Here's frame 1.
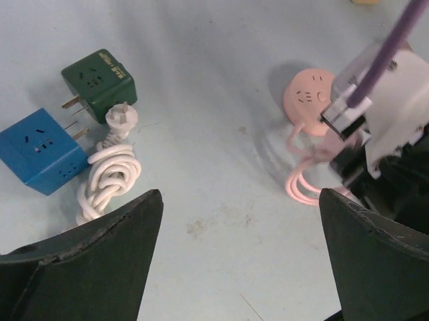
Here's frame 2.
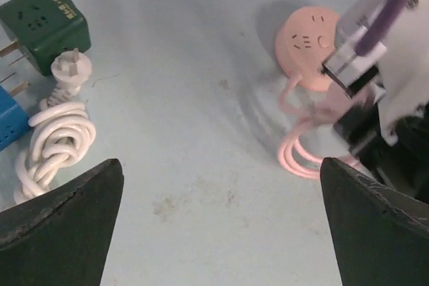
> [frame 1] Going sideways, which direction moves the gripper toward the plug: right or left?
left
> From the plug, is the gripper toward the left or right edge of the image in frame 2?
right
